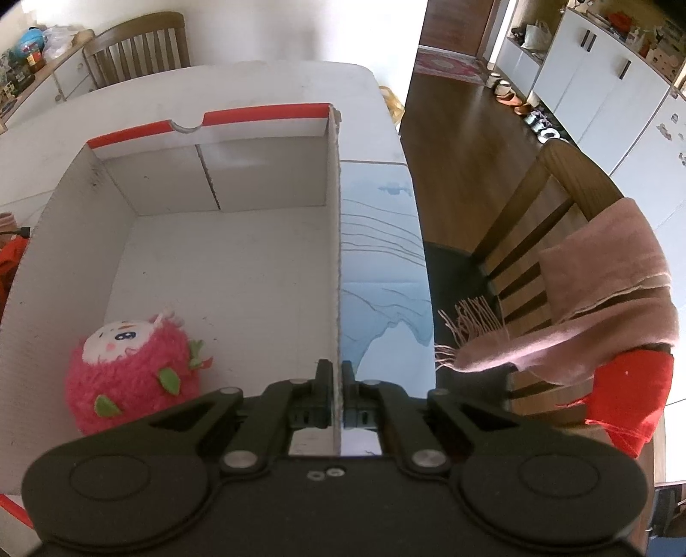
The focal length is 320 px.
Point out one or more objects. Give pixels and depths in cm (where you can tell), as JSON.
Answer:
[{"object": "chair", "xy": [558, 206]}, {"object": "scarf", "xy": [600, 300], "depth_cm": 30.8}, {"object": "pink plush", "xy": [133, 369], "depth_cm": 15.1}]

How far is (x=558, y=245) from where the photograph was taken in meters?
0.399

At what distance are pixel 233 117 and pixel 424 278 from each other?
18.9 centimetres

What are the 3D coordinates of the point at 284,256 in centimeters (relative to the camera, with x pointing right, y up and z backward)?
(-4.2, 2.8, -24.9)

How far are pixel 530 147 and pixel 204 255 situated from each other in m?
2.072

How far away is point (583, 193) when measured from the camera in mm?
356

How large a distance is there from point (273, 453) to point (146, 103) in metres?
0.529

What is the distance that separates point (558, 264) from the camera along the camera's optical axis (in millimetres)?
402

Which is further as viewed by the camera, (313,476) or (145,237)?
(145,237)

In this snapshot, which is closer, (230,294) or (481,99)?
(230,294)

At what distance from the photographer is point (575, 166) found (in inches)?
14.02

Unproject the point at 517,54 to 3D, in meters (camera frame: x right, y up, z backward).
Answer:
(1.414, 1.883, -1.681)

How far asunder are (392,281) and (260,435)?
0.203 m

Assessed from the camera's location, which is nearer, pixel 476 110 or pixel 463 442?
pixel 463 442

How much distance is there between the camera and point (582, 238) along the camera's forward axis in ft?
1.144

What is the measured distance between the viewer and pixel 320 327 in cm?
22.5

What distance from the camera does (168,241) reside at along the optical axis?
0.247 metres

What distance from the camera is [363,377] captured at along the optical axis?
21.9cm
